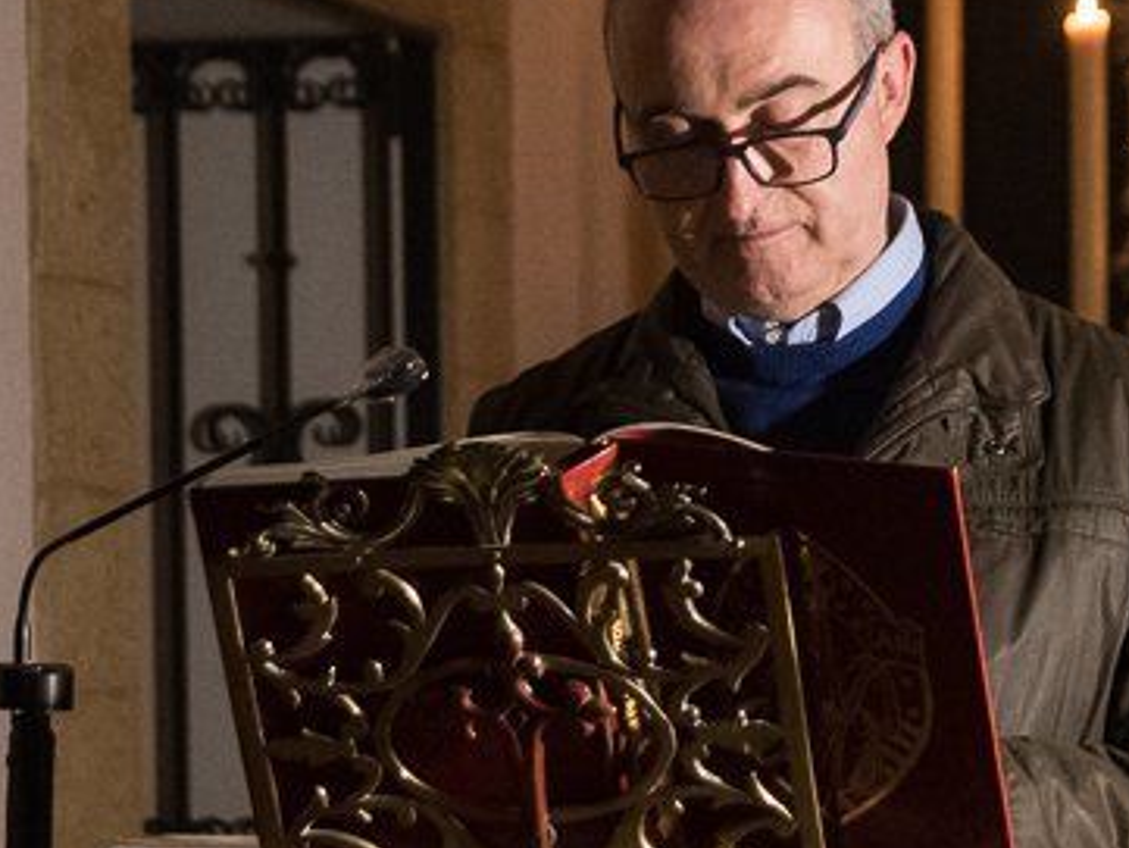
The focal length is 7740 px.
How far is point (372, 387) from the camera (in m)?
3.59
